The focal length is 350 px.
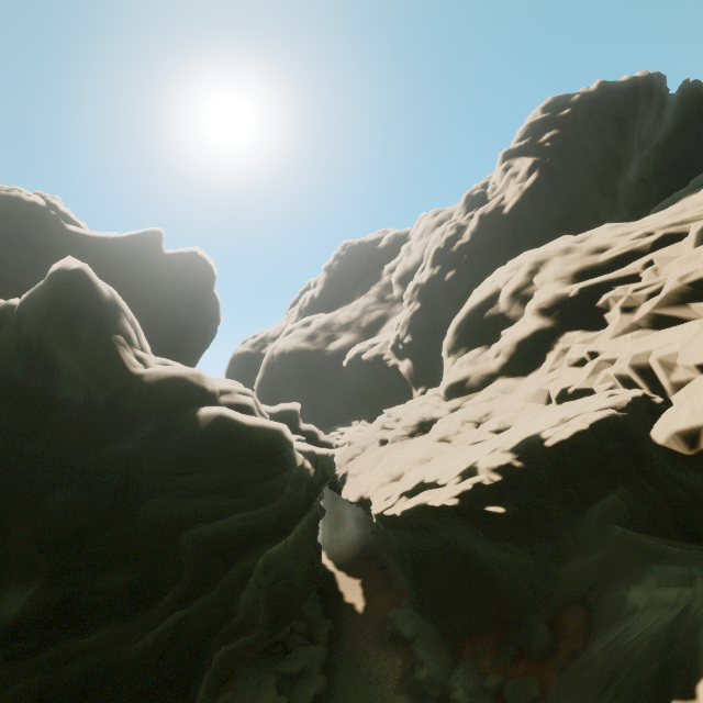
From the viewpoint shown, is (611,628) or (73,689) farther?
(611,628)

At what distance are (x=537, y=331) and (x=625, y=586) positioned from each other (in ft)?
44.4

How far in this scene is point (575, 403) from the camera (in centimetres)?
1521

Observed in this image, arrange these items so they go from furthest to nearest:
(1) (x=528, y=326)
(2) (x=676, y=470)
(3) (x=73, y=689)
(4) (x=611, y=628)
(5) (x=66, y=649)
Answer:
(1) (x=528, y=326) → (4) (x=611, y=628) → (2) (x=676, y=470) → (3) (x=73, y=689) → (5) (x=66, y=649)

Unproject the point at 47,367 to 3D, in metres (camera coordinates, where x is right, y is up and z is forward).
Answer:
(-6.24, -0.33, 7.22)

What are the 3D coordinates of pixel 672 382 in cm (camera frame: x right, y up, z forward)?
(1108, -108, 1212)

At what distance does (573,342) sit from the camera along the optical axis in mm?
19609

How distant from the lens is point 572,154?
42156mm

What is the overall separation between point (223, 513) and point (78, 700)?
15.2 ft

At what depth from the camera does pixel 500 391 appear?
24.0m

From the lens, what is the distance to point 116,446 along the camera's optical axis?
671cm

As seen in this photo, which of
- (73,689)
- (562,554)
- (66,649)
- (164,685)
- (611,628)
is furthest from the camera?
(611,628)

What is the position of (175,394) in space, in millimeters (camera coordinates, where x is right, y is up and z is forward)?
(-3813, -938, 7602)

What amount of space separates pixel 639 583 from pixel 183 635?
60.3 ft

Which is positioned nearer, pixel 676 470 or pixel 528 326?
pixel 676 470

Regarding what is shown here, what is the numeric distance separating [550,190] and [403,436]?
33158mm

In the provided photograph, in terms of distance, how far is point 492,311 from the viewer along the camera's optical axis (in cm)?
2797

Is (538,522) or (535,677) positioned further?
(535,677)

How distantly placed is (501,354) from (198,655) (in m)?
22.6

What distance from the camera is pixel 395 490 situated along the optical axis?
58.6 feet

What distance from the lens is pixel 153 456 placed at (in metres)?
6.58

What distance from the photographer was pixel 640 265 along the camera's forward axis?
1820 centimetres

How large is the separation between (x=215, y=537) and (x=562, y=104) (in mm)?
60368
